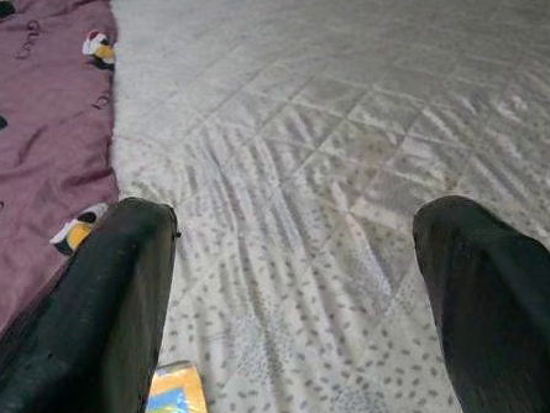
Q1. Estimate depth: the spot at pixel <224, 277>. Use centimeters.
A1. Depth: 53.9 cm.

Q2. Estimate depth: the spot at pixel <304, 94>. Use centimeters.
A2. Depth: 79.6 cm.

Q3. Estimate depth: the spot at pixel <318, 270>. Use centimeters.
A3. Depth: 54.4 cm.

Q4. Estimate depth: the spot at pixel <381, 256>. Use centimeters.
A4. Depth: 55.6 cm.

Q5. Estimate depth: the spot at pixel <93, 302>. Use centimeters.
A5. Depth: 6.3 cm.

Q6. Estimate depth: the spot at pixel <420, 121>. Use centimeters.
A6. Depth: 73.9 cm.

Q7. At what distance from the camera does the spot at pixel <524, 178> appear (centimeters)?
A7. Estimated at 64.8 cm.

Q8. how far away is the spot at pixel <420, 121> from the spot at pixel <524, 178>
Use centimeters.
A8. Somewhere around 16.3 cm.

